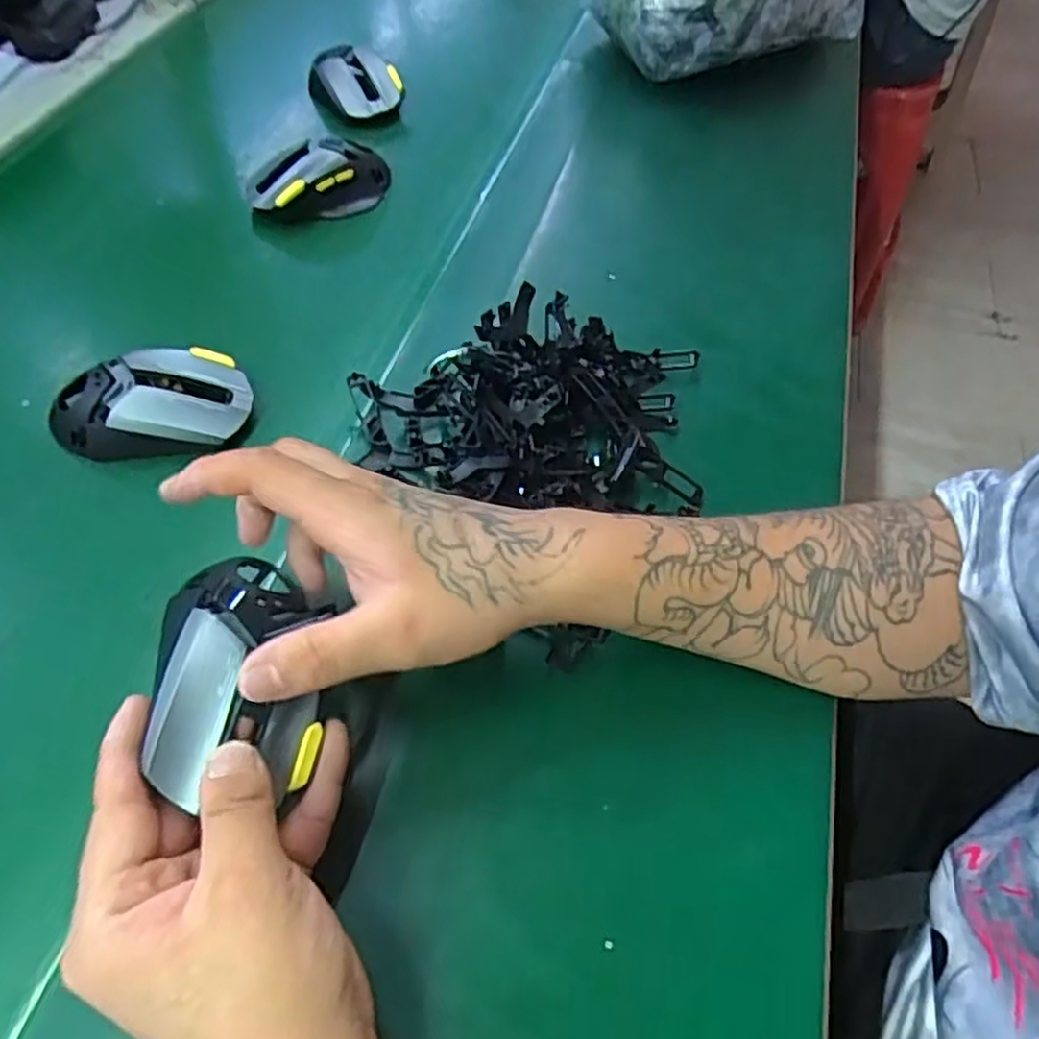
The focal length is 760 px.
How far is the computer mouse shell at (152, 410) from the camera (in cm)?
45.7
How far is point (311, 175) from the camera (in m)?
0.591
